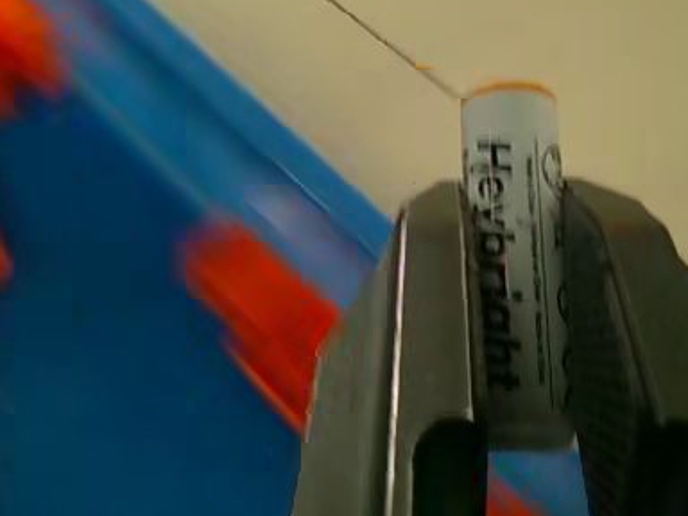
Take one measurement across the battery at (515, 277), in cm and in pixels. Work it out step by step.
Actual span ≈ 4.4 cm
Endpoints: (509, 82), (522, 446)
Span in pixels = √((522 - 509)² + (446 - 82)²) = 364 px
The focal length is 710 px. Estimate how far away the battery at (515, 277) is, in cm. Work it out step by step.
Distance = focal length × actual span / span in pixels = 710 × 4.4 / 364 = 8.6 cm
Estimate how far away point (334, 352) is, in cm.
6.7
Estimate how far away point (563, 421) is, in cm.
7.7
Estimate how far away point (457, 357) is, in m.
0.062
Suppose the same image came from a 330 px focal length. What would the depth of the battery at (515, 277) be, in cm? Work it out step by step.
Distance = focal length × actual span / span in pixels = 330 × 4.4 / 364 = 4.0 cm
